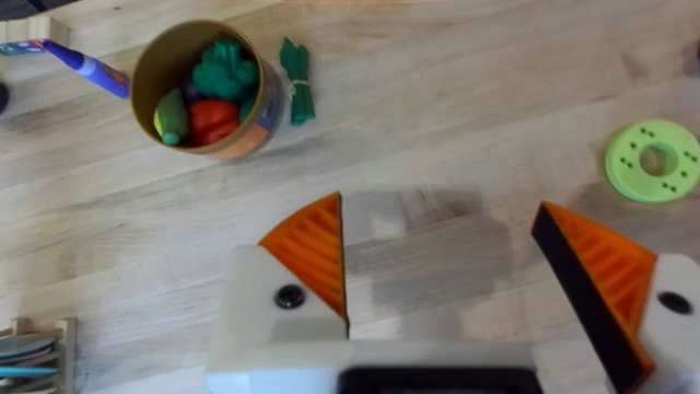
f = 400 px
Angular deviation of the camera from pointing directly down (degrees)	8 degrees
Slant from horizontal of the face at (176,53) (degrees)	79 degrees
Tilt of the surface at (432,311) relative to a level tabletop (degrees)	0 degrees
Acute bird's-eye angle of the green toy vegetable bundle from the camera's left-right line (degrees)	84 degrees
